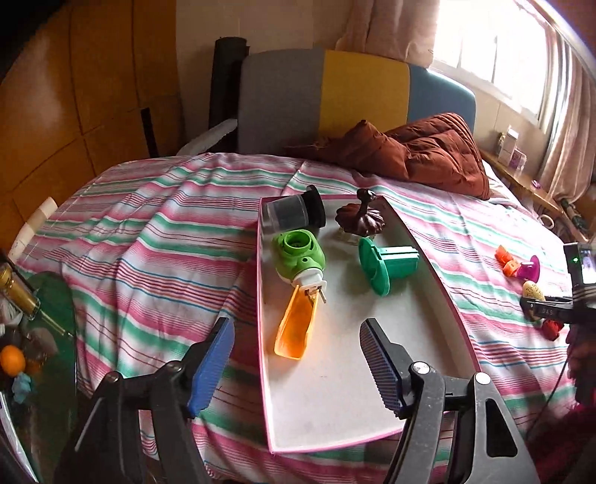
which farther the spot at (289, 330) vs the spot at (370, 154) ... spot at (370, 154)
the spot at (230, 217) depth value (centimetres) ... 33.2
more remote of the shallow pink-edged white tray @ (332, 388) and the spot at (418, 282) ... spot at (418, 282)
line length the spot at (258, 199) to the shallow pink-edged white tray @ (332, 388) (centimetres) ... 30.0
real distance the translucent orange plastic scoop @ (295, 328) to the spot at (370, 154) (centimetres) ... 38.2
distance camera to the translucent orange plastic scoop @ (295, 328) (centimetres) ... 19.4
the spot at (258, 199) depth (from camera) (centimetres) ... 36.5
